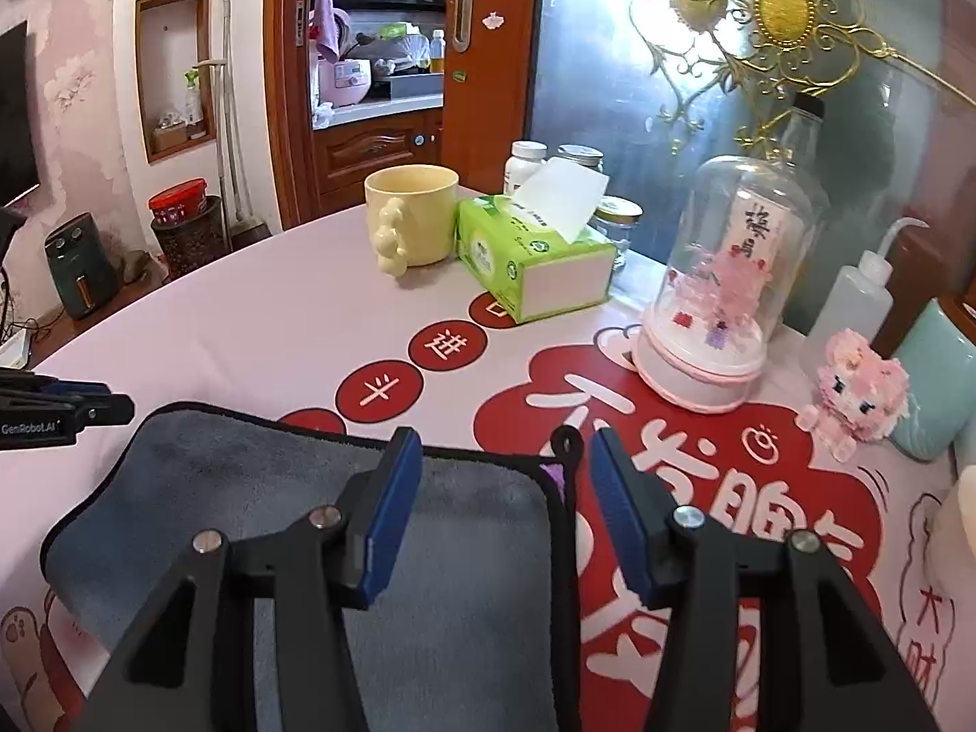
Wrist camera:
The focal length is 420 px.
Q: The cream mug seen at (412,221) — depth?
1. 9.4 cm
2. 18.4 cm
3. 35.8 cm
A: 3
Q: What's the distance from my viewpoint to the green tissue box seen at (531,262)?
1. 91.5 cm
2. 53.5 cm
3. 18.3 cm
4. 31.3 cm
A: 4
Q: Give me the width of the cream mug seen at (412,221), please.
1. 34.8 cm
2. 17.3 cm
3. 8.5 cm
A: 3
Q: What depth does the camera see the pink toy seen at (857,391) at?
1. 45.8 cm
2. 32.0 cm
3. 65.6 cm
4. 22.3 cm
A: 4
